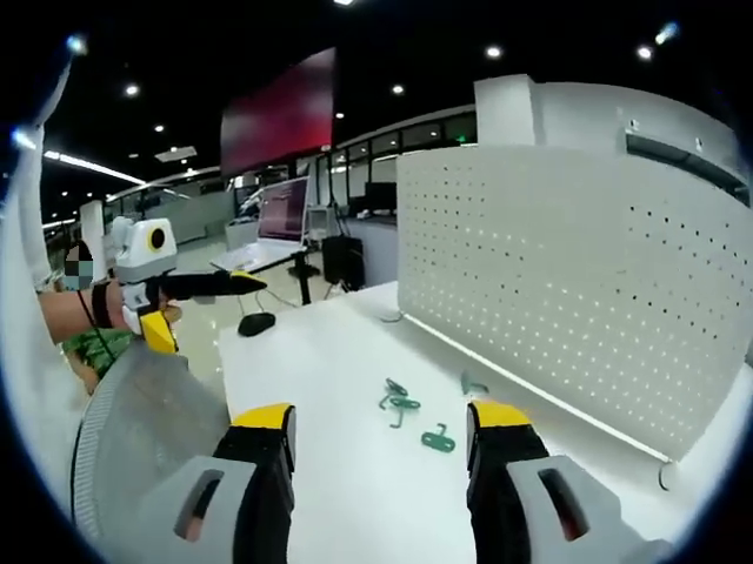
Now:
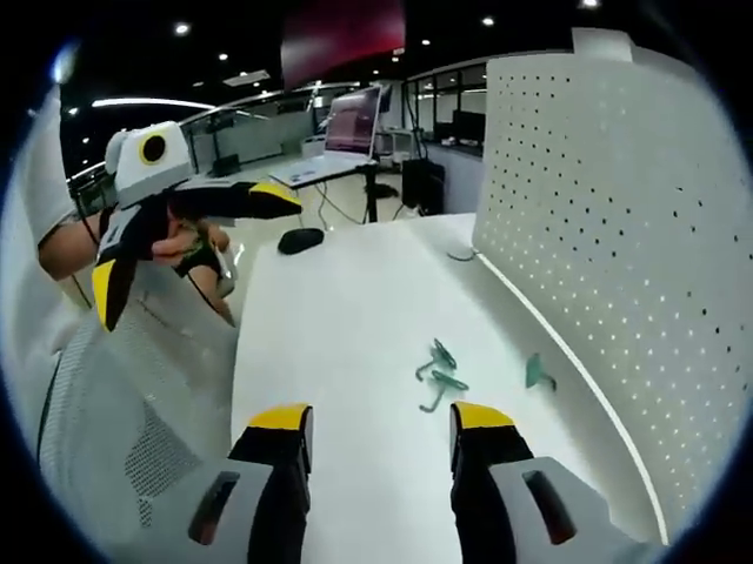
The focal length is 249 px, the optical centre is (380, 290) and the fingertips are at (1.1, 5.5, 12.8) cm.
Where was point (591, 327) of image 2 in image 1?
[512, 347]
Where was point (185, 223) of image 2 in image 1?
[173, 303]
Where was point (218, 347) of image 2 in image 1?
[210, 418]
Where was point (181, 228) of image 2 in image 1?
[169, 307]
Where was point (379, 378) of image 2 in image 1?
[352, 414]
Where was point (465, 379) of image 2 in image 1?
[416, 400]
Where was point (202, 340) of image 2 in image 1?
[197, 410]
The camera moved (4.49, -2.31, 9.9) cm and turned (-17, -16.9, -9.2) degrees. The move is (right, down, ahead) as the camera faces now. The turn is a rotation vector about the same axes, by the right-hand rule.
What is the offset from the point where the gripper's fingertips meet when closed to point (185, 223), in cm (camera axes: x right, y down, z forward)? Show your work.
Match in image 1: (173, 303)
Lens distortion: too large to triangulate
Depth ≈ 18.3 cm
Right of the camera ≈ -19.3 cm
Down from the camera ≈ -6.6 cm
Offset = (right, down, depth) − fingertips = (-19.3, -6.6, 18.3) − (1.1, 5.5, 12.8) = (-20.4, -12.1, 5.5) cm
If I closed now, would that point be between the fingertips? no
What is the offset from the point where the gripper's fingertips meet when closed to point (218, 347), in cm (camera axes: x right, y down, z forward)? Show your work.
Match in image 1: (210, 418)
Lens distortion: too large to triangulate
Depth ≈ 27.0 cm
Right of the camera ≈ -21.3 cm
Down from the camera ≈ 7.5 cm
Offset = (right, down, depth) − fingertips = (-21.3, 7.5, 27.0) − (1.1, 5.5, 12.8) = (-22.4, 2.0, 14.2) cm
If I closed now, would that point be between the fingertips? no
